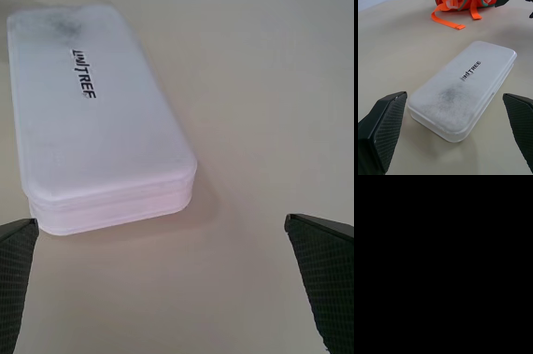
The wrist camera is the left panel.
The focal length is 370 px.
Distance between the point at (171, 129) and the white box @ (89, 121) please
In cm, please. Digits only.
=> 3.6
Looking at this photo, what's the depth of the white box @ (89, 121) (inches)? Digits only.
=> 6.4
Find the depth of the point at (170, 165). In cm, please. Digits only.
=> 15.1
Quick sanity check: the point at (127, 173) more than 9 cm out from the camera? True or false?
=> True.
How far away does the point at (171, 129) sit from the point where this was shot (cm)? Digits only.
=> 16.6
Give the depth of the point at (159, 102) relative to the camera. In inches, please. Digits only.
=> 7.0
